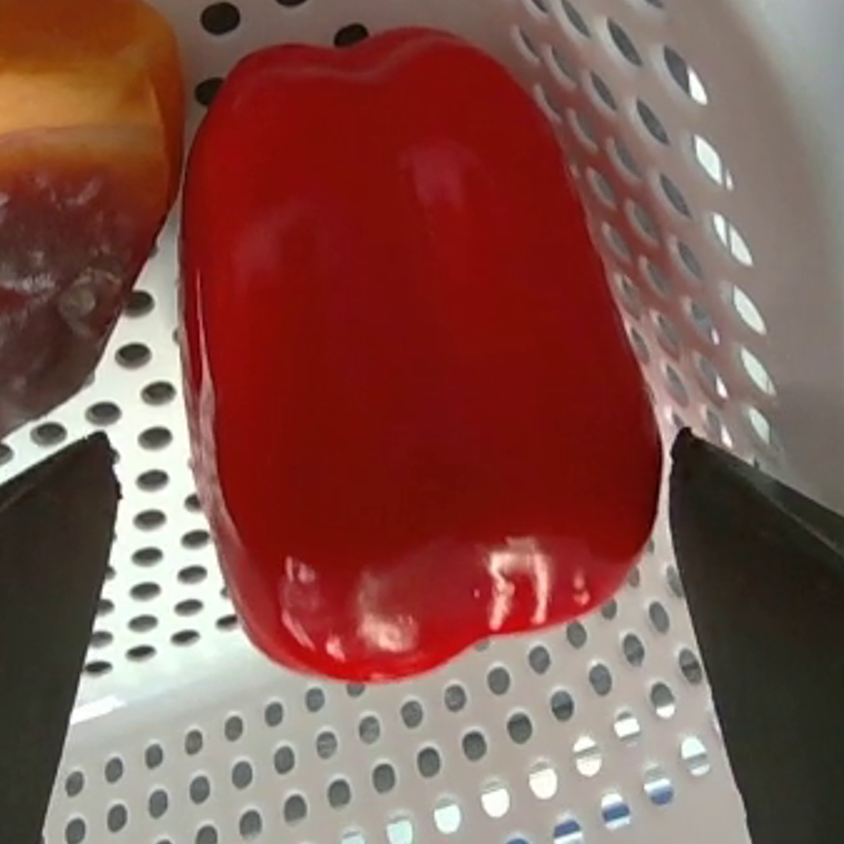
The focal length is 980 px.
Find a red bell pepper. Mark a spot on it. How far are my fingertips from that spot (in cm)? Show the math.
Where the fingertips would meet: pixel (389, 463), depth ≈ 14.9 cm
Red bell pepper: pixel (425, 443), depth ≈ 11.8 cm
Forward = object depth - fingertip depth = 11.8 - 14.9 = -3.1 cm
Right of the fingertips ≈ 0.5 cm
Down from the fingertips ≈ -0.7 cm
Distance = √(forward² + right² + down²) = √((-3.1)² + 0.5² + (-0.7)²) = 3.2 cm
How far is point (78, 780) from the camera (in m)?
0.255
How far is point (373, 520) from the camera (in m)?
0.117
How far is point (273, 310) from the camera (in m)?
0.121
